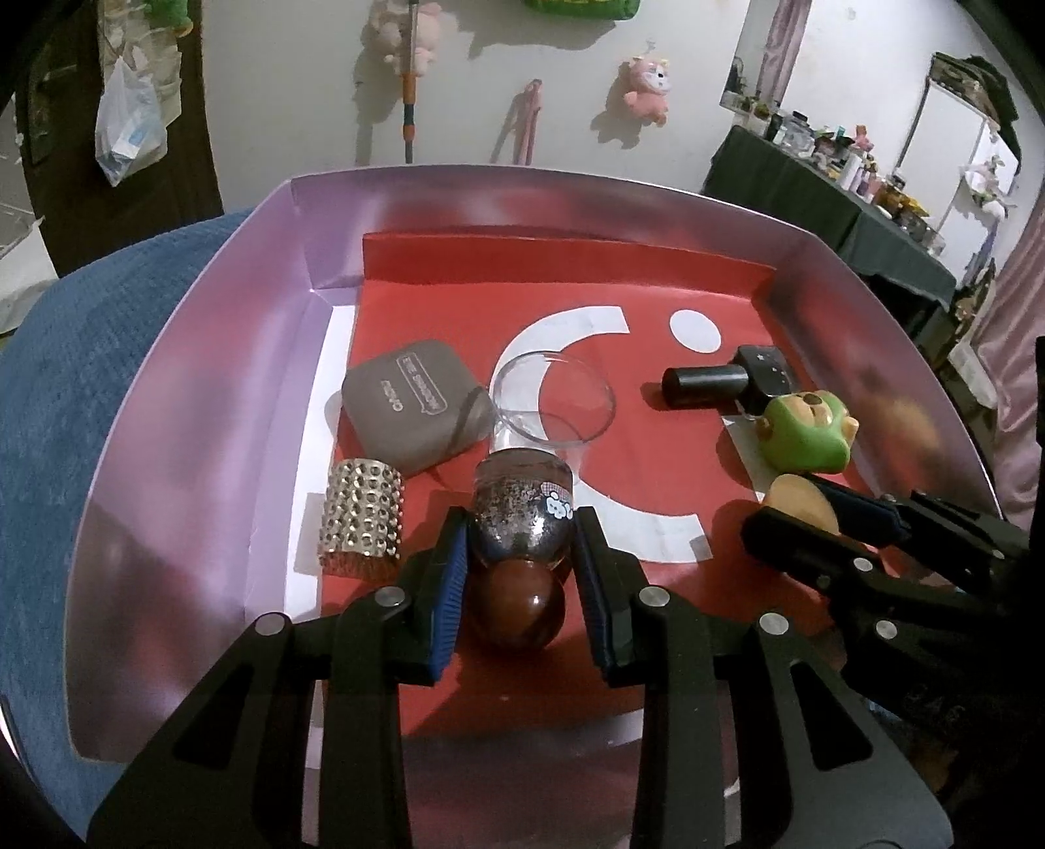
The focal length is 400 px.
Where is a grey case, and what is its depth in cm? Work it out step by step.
Position in the image: (418, 405)
Opposite edges: (355, 432), (476, 380)
Apparent size = sqrt((476 - 355)^2 + (432 - 380)^2) = 132 px
Actual size: about 4.7 cm
Distance = focal length * actual size / apparent size = 400 * 4.7 / 132 = 14.2 cm
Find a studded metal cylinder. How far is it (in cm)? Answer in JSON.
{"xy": [363, 520], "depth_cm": 10.3}
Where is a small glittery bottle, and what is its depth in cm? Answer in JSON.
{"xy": [523, 516], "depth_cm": 10.4}
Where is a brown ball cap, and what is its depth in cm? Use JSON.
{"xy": [516, 608], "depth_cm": 9.3}
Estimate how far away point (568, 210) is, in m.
0.18
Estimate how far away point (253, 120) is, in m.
0.80
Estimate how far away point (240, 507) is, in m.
0.11
